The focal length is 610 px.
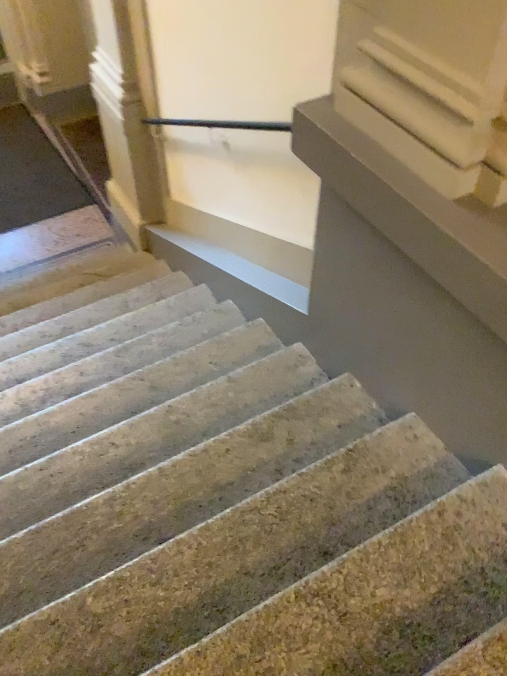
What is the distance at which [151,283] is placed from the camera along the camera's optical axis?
3.93 metres

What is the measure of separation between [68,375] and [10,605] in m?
1.33

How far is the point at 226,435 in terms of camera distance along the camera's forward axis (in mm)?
2202

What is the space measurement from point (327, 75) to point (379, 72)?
40cm

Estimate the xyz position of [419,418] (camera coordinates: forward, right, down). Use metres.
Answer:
(2.05, 0.56, 0.27)

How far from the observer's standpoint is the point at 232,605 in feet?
5.30

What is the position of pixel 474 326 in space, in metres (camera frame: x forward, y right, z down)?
(1.58, 0.57, -0.03)

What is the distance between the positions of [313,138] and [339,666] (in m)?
1.42

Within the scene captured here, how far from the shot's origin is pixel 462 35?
1386 mm

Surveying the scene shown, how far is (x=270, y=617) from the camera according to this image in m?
1.46

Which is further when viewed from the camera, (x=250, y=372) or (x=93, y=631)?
(x=250, y=372)

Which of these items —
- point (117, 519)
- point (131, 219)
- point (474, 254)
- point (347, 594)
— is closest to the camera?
point (474, 254)

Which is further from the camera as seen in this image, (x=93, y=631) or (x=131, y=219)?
(x=131, y=219)

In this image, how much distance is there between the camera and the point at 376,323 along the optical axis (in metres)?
2.05

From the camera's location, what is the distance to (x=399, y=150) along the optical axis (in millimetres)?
1640

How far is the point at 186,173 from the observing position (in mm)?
3588

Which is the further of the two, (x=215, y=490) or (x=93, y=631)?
(x=215, y=490)

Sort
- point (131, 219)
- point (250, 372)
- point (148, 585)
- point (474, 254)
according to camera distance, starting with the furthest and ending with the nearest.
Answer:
point (131, 219) > point (250, 372) > point (148, 585) > point (474, 254)

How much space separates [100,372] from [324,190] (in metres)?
1.47

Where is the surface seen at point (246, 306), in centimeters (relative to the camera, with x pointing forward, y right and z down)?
(300, -3, -16)

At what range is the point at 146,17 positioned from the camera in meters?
3.36

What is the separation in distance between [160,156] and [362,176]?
96.8 inches

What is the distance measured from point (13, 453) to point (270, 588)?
1.32 meters
